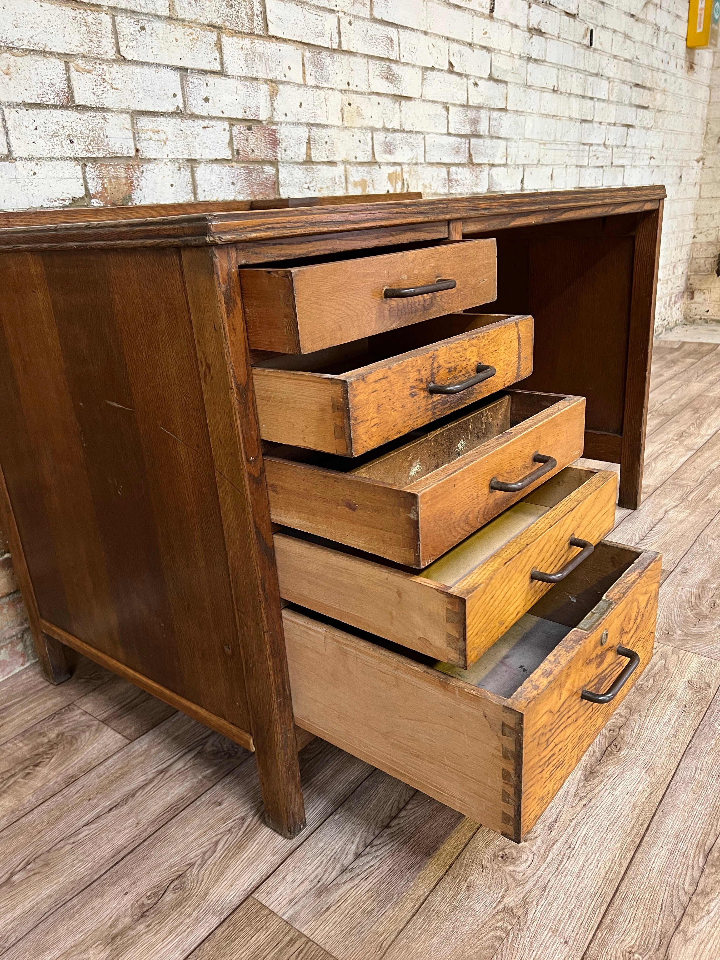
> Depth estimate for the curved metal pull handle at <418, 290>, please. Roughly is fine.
about 1.3 m
